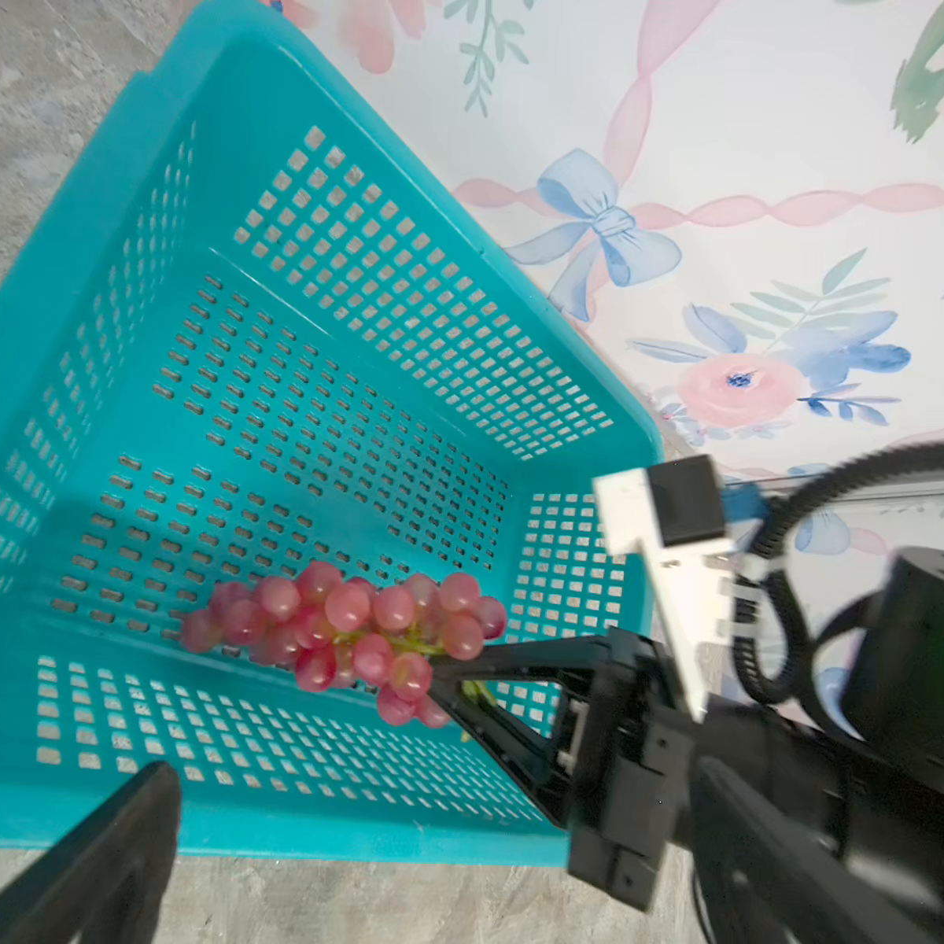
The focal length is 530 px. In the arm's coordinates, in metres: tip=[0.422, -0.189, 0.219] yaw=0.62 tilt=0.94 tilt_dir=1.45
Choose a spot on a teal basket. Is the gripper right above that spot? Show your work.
Teal basket: at (267, 375)
Where the gripper would land: (149, 663)
Gap right in the image ≈ 0.050 m
Gap up in the image ≈ 0.137 m
Image right, in the arm's axes = (cos(yaw), sin(yaw)) = (cos(0.62), sin(0.62)) = (0.814, 0.581)
Image up, in the arm's axes = (-sin(yaw), cos(yaw)) = (-0.581, 0.814)
Move = gap right · image right + gap up · image up = 0.050 · (0.814, 0.581) + 0.137 · (-0.581, 0.814) = (-0.039, 0.141) m
New position = tip + move = (0.422, -0.189) + (-0.039, 0.141) = (0.383, -0.048) m
Length of the move = √((-0.039)² + 0.141²) = 0.146 m
Lined up (within 0.02 m)? 0.146 ≥ 0.02, so no
